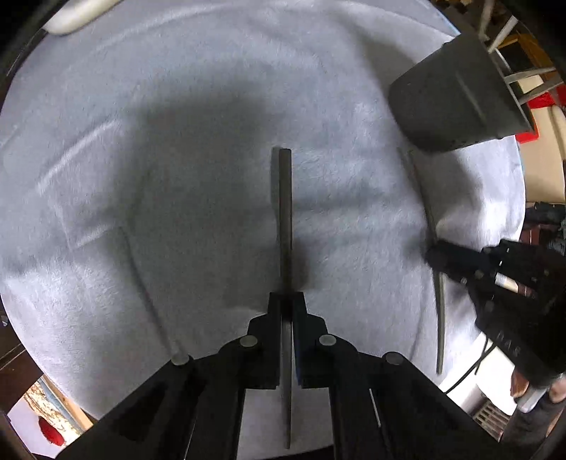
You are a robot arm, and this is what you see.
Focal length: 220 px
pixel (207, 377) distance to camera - 6 cm
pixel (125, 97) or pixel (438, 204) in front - pixel (125, 97)
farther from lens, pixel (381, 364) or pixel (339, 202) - pixel (339, 202)
